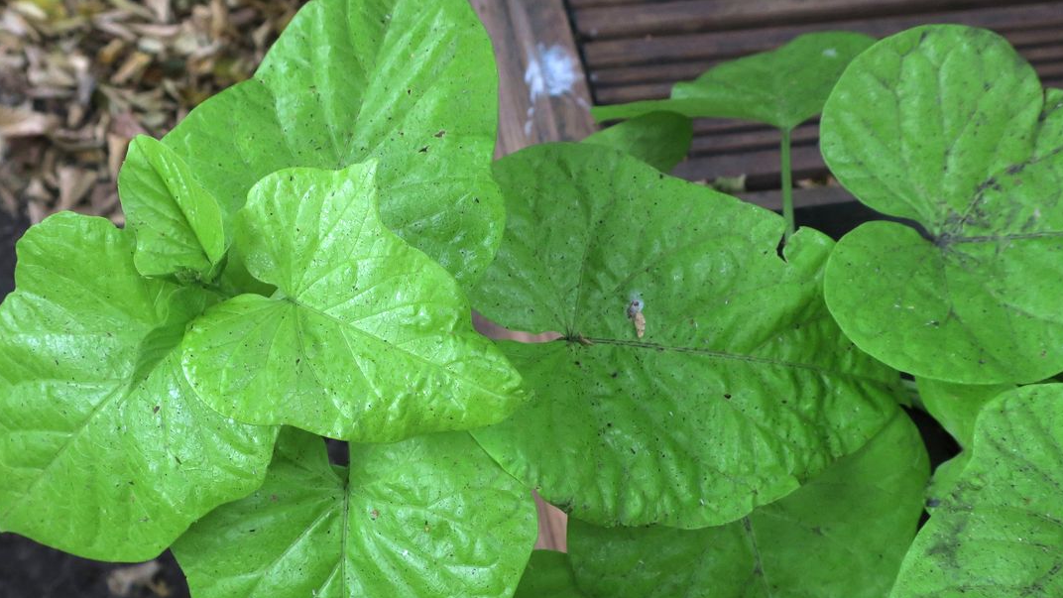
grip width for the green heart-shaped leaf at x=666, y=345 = 10.8 cm
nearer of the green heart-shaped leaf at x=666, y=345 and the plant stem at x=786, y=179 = The green heart-shaped leaf
